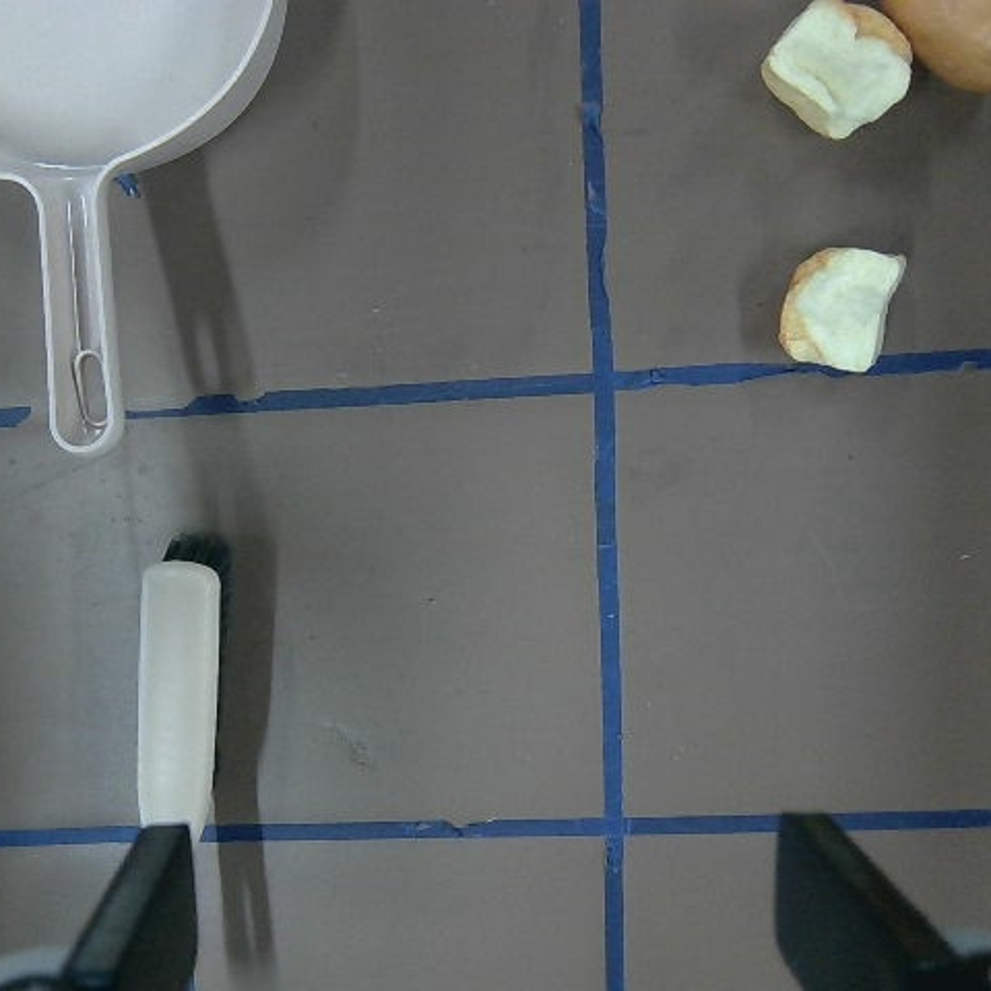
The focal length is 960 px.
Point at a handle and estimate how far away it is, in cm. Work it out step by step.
Location: (79, 329)
Edge pixels: (46, 318), (111, 313)
Apparent size = √((111 − 46)² + (318 − 313)²) = 65 px
Actual size ≈ 2.9 cm
Depth = focal length × actual size / apparent size = 960 × 2.9 / 65 = 42.8 cm
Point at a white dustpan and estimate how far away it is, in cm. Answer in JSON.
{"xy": [56, 98], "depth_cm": 48.7}
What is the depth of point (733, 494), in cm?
48.7
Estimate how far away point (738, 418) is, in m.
0.482
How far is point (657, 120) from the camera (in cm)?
46.5
